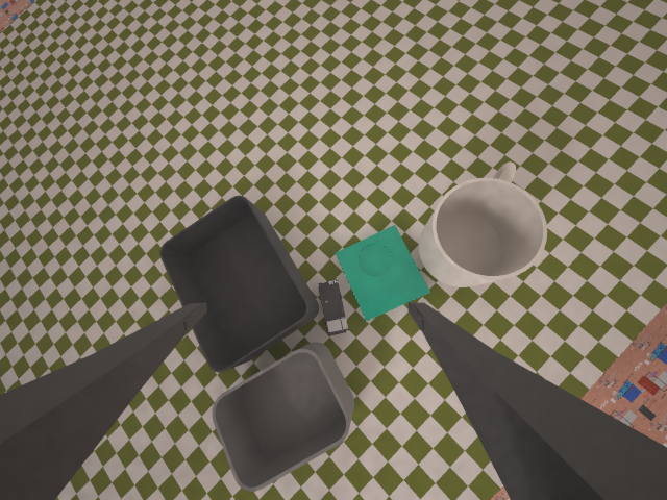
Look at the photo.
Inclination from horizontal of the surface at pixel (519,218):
90 deg
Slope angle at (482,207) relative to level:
90 deg
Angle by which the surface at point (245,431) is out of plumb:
0 deg
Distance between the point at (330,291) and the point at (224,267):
5.6 inches
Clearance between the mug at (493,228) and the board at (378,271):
0.4 inches
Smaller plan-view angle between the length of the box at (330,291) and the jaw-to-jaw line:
78 deg
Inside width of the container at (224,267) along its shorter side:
4.5 inches
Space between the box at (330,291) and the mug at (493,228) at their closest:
3.9 inches
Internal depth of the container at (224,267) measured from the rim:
1.9 inches
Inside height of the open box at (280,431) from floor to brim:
2.0 inches
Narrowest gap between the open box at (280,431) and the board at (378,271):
2.1 inches
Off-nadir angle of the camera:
15 deg
